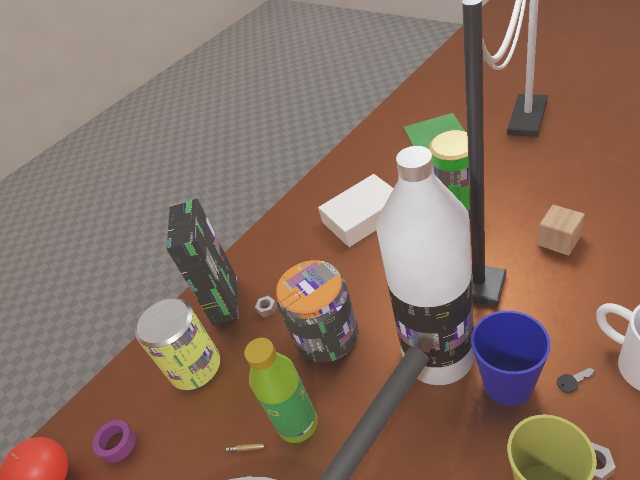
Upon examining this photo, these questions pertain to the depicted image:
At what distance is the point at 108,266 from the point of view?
7.755ft

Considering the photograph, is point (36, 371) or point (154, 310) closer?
point (154, 310)

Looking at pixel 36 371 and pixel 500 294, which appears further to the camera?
pixel 36 371

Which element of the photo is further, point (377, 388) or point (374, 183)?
point (374, 183)

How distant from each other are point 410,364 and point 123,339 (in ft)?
5.742

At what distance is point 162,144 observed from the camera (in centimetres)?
295.8

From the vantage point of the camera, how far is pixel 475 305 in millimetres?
730

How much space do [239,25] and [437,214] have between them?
12.141ft

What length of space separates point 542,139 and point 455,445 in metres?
0.555

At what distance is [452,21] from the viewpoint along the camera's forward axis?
10.470 feet

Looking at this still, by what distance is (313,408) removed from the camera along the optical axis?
653mm

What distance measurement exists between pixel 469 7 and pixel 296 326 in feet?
1.281

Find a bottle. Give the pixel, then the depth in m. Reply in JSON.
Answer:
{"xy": [280, 391], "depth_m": 0.574}

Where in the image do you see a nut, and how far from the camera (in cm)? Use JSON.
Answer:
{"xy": [267, 310], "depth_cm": 78.4}

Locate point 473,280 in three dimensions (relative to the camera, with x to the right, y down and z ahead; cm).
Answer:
(20.3, 5.4, 73.5)

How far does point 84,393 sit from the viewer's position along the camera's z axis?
76.9 centimetres

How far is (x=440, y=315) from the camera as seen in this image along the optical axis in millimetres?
565

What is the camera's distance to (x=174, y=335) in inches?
26.04

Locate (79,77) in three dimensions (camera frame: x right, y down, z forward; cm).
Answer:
(-138.6, -93.7, 319.7)
